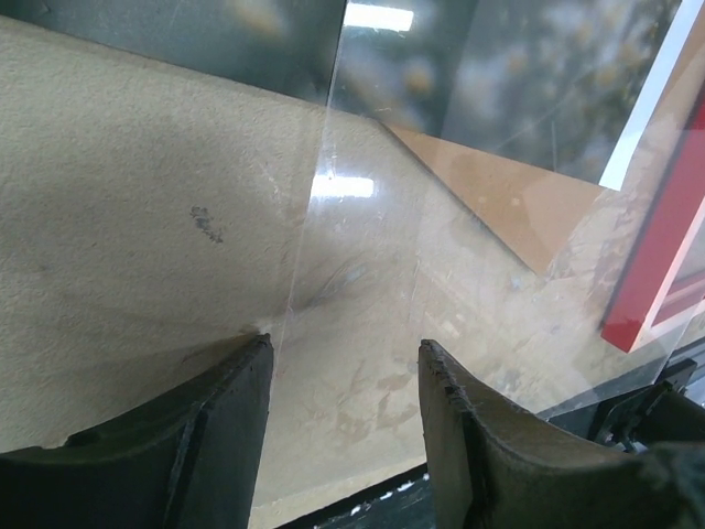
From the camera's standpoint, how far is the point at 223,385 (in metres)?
0.100

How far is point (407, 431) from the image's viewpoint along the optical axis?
0.741ft

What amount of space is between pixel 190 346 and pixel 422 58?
4.05 inches

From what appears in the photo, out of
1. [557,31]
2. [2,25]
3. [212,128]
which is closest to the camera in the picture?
[2,25]

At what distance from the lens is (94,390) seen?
12.5 centimetres

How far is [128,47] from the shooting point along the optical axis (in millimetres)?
93

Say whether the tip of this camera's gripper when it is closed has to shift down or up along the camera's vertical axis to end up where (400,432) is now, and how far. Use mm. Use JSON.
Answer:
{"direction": "down", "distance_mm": 54}

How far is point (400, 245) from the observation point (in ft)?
0.538

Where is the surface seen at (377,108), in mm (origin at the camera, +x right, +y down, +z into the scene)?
(7, -42, 128)

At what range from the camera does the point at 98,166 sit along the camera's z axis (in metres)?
0.102

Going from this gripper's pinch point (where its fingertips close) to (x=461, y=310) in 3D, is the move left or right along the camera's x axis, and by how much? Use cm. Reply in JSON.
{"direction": "right", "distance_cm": 4.9}

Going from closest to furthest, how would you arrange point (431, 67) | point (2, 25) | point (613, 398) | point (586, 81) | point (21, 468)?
point (21, 468)
point (2, 25)
point (431, 67)
point (586, 81)
point (613, 398)

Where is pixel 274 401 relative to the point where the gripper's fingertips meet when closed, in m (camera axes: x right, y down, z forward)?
(-0.025, 0.022, 0.016)

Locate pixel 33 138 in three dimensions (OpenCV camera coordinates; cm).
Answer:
(-6.2, -2.4, 9.3)

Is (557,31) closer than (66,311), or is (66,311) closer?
(66,311)

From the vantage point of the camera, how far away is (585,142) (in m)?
0.193

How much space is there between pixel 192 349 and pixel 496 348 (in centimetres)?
15.7

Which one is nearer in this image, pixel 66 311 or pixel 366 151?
pixel 66 311

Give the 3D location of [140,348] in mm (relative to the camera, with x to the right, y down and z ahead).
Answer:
(-56, 22, 127)

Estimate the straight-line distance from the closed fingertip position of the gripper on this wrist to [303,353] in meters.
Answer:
0.020

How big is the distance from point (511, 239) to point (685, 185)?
0.438ft

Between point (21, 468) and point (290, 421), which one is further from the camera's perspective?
point (290, 421)

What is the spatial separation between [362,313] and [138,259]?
8.0cm

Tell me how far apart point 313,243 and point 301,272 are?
1.0 cm

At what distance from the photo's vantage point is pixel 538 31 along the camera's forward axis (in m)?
0.148

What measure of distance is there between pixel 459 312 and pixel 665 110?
5.74 inches

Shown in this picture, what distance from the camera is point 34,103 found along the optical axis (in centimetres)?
9.1
